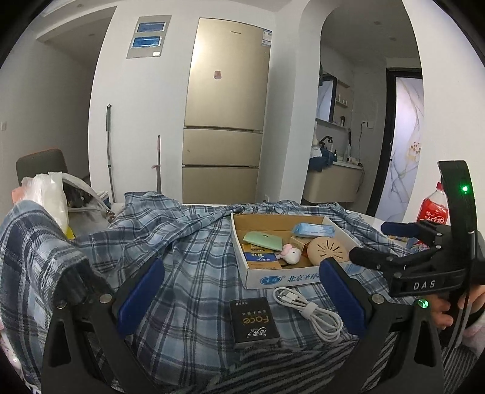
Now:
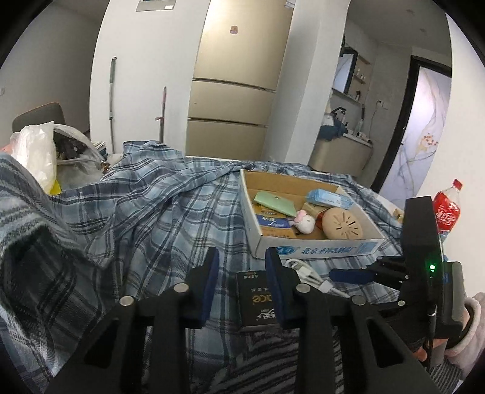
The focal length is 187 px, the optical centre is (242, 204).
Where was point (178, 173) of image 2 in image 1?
[176, 220]
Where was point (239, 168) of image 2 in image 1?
[230, 213]
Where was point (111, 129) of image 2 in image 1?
[110, 176]
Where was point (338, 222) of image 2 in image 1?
[322, 249]
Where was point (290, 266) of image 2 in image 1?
[278, 293]
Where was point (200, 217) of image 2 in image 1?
[197, 258]
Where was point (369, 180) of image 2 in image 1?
[365, 201]
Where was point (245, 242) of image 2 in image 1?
[237, 276]
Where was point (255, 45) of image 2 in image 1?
[238, 88]
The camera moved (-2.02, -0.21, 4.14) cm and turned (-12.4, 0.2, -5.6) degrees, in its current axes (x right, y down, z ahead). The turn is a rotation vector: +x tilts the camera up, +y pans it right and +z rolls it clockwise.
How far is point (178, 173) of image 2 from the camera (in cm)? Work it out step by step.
Match in image 1: (176, 220)
Lens distortion: small
Without the rotation = (176, 220) rotated by (12.4, -0.2, 5.6) degrees = (175, 173)
Shift in x = 175 - 178 = -3 px, too small to triangulate
Depth: about 36.4 cm
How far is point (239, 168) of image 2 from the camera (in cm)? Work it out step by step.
Match in image 1: (230, 213)
Lens distortion: small
Without the rotation = (230, 213) rotated by (12.4, -0.2, 5.6) degrees = (230, 171)
Shift in x = 230 - 239 = -9 px, too small to triangulate
Depth: about 42.5 cm
